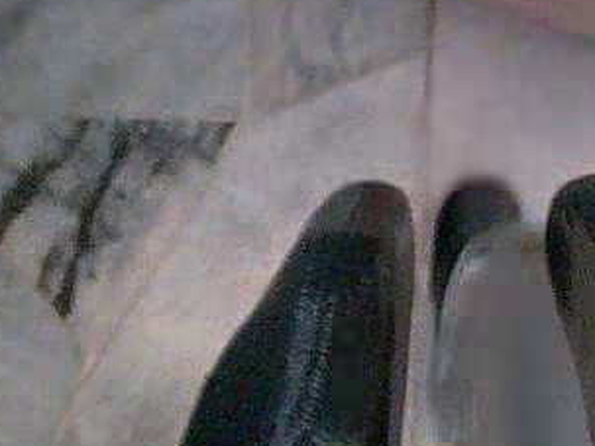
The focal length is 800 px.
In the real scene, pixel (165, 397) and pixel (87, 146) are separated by 209mm, point to point.
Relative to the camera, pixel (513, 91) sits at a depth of 600mm.
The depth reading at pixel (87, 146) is 666mm.
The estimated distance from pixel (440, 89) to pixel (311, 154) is 114mm.
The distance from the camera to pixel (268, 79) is 636mm.
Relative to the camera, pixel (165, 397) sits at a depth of 673mm.
